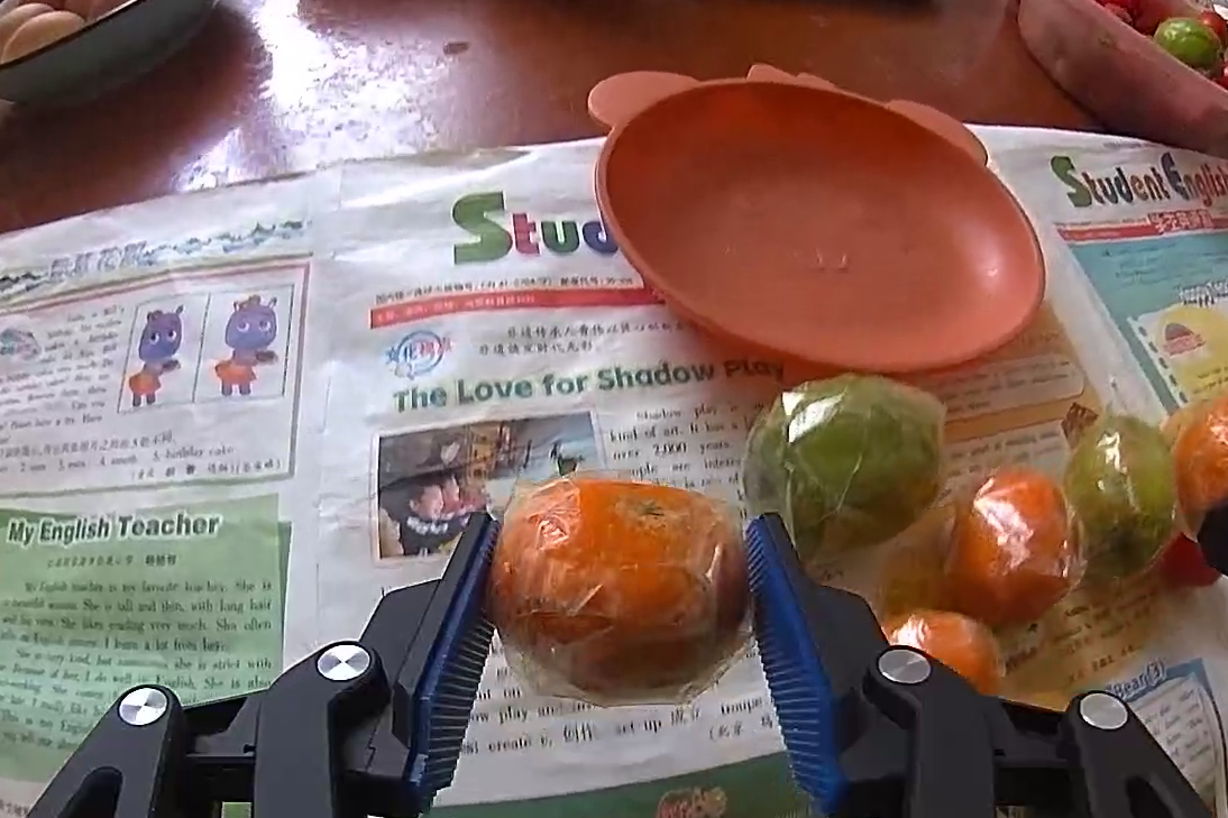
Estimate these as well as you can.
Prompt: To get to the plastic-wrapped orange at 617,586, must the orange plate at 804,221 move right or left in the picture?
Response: left

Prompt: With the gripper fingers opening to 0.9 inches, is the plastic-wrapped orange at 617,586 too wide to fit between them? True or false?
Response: True.

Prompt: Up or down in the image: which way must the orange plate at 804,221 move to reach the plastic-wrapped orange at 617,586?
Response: down

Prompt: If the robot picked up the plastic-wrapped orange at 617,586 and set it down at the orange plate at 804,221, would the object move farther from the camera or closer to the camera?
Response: farther

